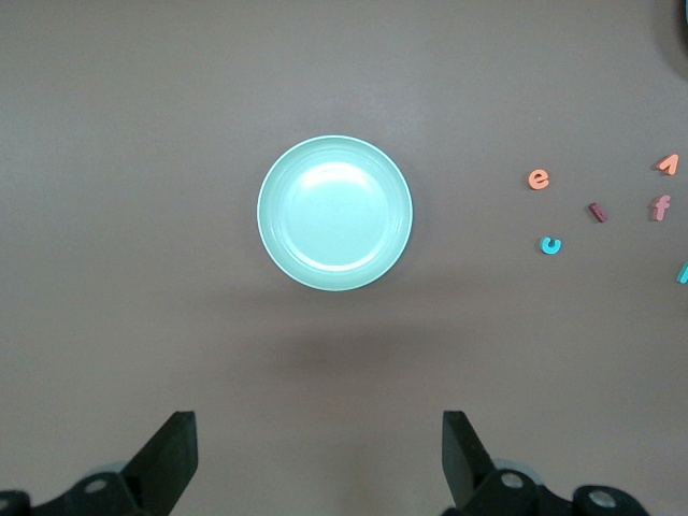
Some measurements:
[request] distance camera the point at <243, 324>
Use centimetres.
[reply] 58.0cm
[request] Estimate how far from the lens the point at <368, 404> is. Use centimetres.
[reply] 59.6cm
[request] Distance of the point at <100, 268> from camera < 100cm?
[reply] yes
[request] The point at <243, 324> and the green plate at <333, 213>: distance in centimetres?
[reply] 19.9cm
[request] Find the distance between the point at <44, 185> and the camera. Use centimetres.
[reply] 55.3cm
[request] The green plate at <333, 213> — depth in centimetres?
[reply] 54.8cm
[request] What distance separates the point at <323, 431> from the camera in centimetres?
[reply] 60.3cm
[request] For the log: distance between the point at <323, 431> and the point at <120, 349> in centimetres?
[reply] 31.2cm
